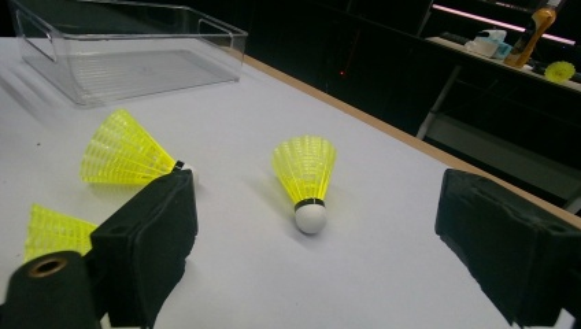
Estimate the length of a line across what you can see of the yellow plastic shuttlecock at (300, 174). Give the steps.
Actual size ≈ 7.6 cm
Edges: (294, 219), (307, 135)
Size in pixels = sqrt((307 - 294)^2 + (219 - 135)^2) = 85 px
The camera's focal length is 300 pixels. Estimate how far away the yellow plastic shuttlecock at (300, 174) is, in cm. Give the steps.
Distance = focal length * actual size / size in pixels = 300 * 7.6 / 85 = 26.8 cm
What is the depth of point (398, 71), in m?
1.714
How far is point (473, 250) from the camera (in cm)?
7.8
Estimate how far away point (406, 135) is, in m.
0.528
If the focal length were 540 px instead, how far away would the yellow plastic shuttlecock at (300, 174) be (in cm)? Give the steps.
Distance = focal length * actual size / size in pixels = 540 * 7.6 / 85 = 48.3 cm
